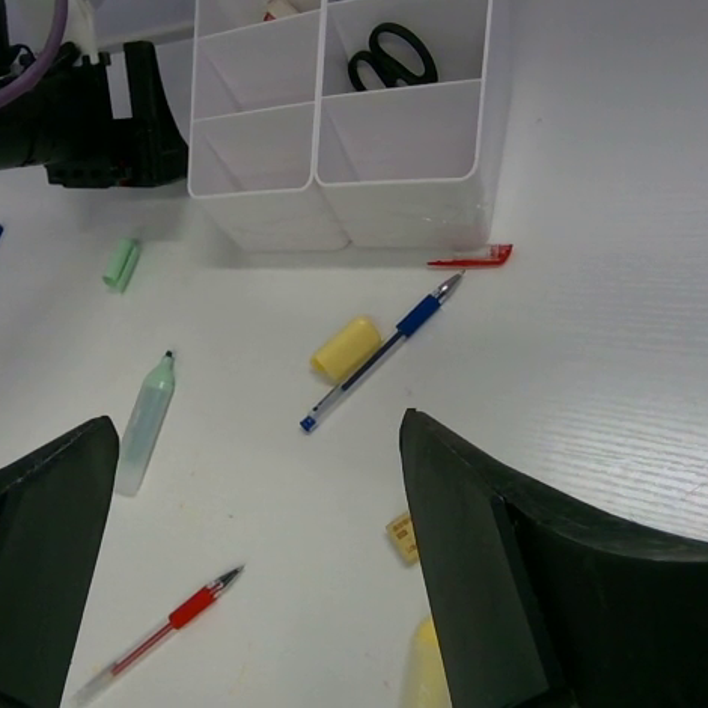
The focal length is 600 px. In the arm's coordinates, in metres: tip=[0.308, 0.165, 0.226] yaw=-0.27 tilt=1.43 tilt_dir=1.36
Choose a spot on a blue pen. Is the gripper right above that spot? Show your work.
Blue pen: at (428, 308)
Where the gripper would land: (436, 567)
Gap right in the image ≈ 0.020 m
Gap up in the image ≈ 0.146 m
Image right, in the arm's axes = (cos(yaw), sin(yaw)) = (cos(-0.27), sin(-0.27)) = (0.964, -0.267)
Image up, in the arm's axes = (-sin(yaw), cos(yaw)) = (0.267, 0.964)
Move = gap right × image right + gap up × image up = 0.020 × (0.964, -0.267) + 0.146 × (0.267, 0.964) = (0.058, 0.135) m
Target = tip + move = (0.308, 0.165) + (0.058, 0.135) = (0.366, 0.300) m
Length of the move = √(0.058² + 0.135²) = 0.147 m
Lined up (within 0.02 m)? 0.147 ≥ 0.02, so no
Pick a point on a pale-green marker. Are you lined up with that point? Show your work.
Pale-green marker: at (157, 392)
Where the gripper would land: (436, 567)
Gap right in the image ≈ -0.173 m
Gap up in the image ≈ 0.131 m
Image right, in the arm's axes = (cos(yaw), sin(yaw)) = (cos(-0.27), sin(-0.27)) = (0.964, -0.267)
Image up, in the arm's axes = (-sin(yaw), cos(yaw)) = (0.267, 0.964)
Move = gap right × image right + gap up × image up = -0.173 × (0.964, -0.267) + 0.131 × (0.267, 0.964) = (-0.132, 0.172) m
Target = tip + move = (0.308, 0.165) + (-0.132, 0.172) = (0.176, 0.337) m
Length of the move = √((-0.132)² + 0.172²) = 0.217 m
Lined up (within 0.02 m)? 0.217 ≥ 0.02, so no
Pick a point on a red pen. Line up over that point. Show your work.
Red pen: at (207, 595)
Where the gripper would land: (436, 567)
Gap right in the image ≈ -0.134 m
Gap up in the image ≈ -0.004 m
Image right, in the arm's axes = (cos(yaw), sin(yaw)) = (cos(-0.27), sin(-0.27)) = (0.964, -0.267)
Image up, in the arm's axes = (-sin(yaw), cos(yaw)) = (0.267, 0.964)
Move = gap right × image right + gap up × image up = -0.134 × (0.964, -0.267) + (-0.004) × (0.267, 0.964) = (-0.130, 0.032) m
Target = tip + move = (0.308, 0.165) + (-0.130, 0.032) = (0.178, 0.197) m
Length of the move = √((-0.130)² + 0.032²) = 0.134 m
Lined up already (within 0.02 m)? 0.134 ≥ 0.02, so no
